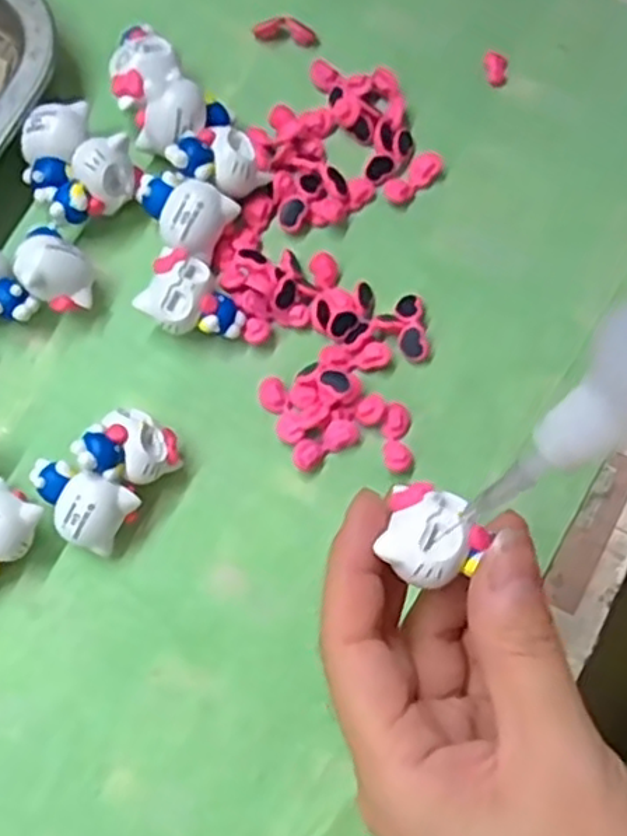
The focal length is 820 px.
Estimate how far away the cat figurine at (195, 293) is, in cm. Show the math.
Edge pixels: (151, 278), (242, 333)
Real span ≈ 3.6 cm
Span in the image = √((242 − 151)² + (333 − 278)²) = 106 px
Depth = focal length × real span / span in the image = 820 × 3.6 / 106 = 27.8 cm
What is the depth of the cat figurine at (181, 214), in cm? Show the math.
Edge pixels: (137, 186), (221, 235)
Real span ≈ 3.3 cm
Span in the image = √((221 − 137)² + (235 − 186)²) = 97 px
Depth = focal length × real span / span in the image = 820 × 3.3 / 97 = 27.9 cm
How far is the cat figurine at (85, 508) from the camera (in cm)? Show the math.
Edge pixels: (30, 472), (133, 516)
Real span ≈ 3.6 cm
Span in the image = √((133 − 30)² + (516 − 472)²) = 112 px
Depth = focal length × real span / span in the image = 820 × 3.6 / 112 = 26.4 cm
